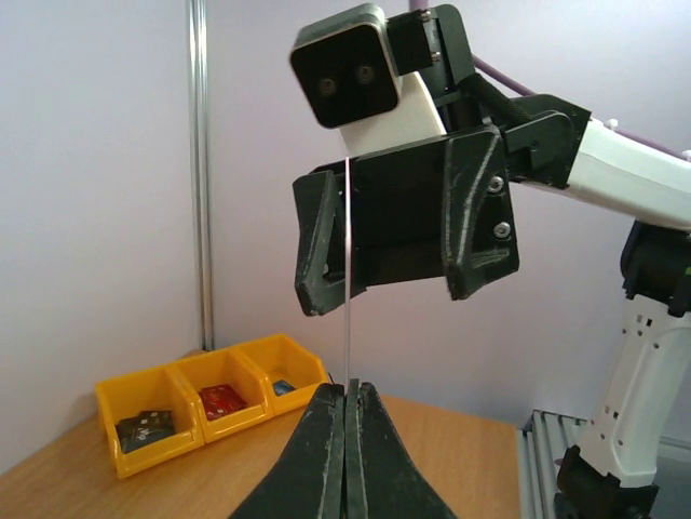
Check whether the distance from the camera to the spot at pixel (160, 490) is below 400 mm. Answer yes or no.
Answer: no
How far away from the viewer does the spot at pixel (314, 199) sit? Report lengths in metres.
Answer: 0.19 m
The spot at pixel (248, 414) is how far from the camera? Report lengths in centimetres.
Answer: 69 cm
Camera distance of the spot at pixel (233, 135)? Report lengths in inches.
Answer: 34 in
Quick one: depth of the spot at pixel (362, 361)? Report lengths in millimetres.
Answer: 887 mm
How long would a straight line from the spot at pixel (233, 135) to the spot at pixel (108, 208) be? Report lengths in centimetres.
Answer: 29 cm
